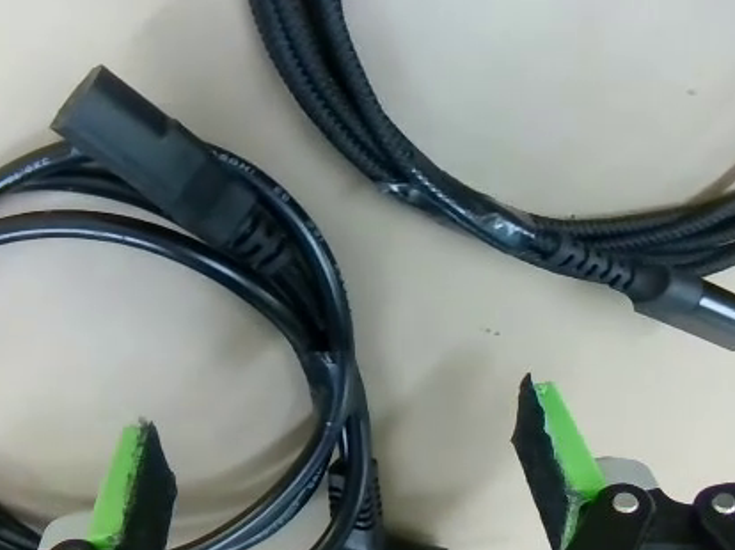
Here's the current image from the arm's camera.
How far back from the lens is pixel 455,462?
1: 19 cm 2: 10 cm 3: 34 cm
1: 19 cm
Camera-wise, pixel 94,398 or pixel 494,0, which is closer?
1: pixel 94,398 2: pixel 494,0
2: pixel 494,0
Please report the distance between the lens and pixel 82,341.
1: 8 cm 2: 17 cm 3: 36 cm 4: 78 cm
2: 17 cm
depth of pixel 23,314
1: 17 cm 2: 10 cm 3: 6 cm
1: 17 cm
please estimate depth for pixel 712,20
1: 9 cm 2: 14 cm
2: 14 cm
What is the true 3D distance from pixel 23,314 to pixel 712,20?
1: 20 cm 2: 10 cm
1: 20 cm
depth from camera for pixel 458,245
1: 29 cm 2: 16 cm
2: 16 cm
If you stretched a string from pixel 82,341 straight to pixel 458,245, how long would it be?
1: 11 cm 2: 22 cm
1: 11 cm
